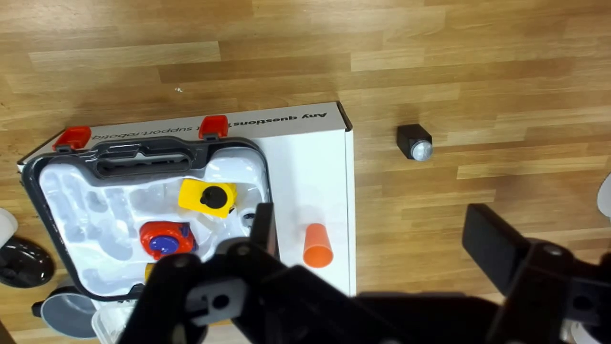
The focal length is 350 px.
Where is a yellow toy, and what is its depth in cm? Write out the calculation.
Location: (204, 197)
Opposite edges: (180, 189), (234, 202)
Span in pixels = √((234 - 180)² + (202 - 189)²) = 56 px
Physical span ≈ 6.3 cm
Depth = focal length × physical span / span in pixels = 350 × 6.3 / 56 = 39.4 cm
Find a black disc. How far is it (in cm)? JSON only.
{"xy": [26, 262], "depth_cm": 59.6}
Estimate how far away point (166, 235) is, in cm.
42.9
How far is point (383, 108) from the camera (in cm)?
53.3
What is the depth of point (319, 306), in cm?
8.3
